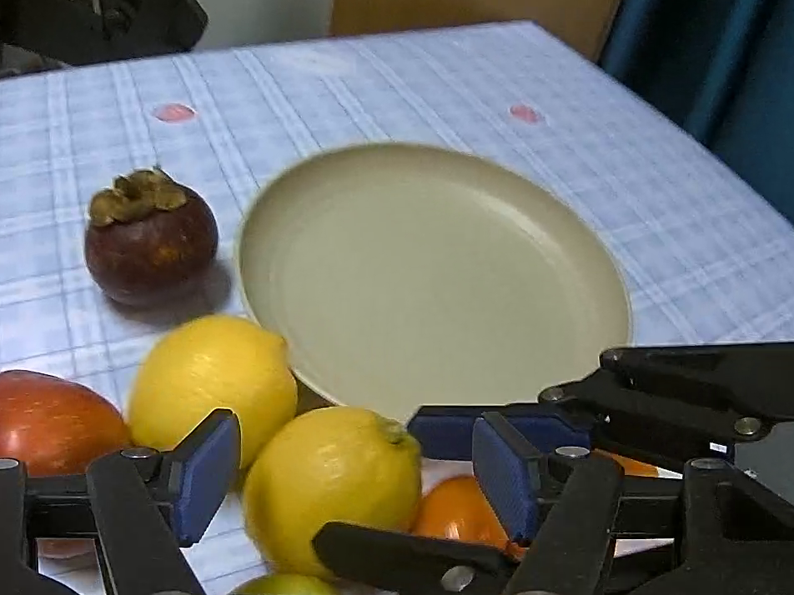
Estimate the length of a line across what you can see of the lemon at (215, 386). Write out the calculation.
Real size: about 5.6 cm
Endpoints: (139, 369), (295, 404)
Size in pixels = sqrt((295 - 139)^2 + (404 - 369)^2) = 160 px
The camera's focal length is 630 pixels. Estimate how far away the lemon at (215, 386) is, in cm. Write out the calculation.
Distance from the camera = focal length * real size / size in pixels = 630 * 5.6 / 160 = 22.1 cm
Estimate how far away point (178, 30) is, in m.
1.01
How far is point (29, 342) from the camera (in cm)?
24.9
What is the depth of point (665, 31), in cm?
60.8
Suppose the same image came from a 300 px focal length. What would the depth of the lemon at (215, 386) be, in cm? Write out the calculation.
Distance from the camera = focal length * real size / size in pixels = 300 * 5.6 / 160 = 10.5 cm
